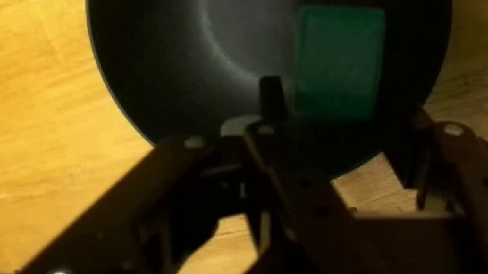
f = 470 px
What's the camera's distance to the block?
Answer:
about 16.0 centimetres
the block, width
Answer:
about 3.0 centimetres
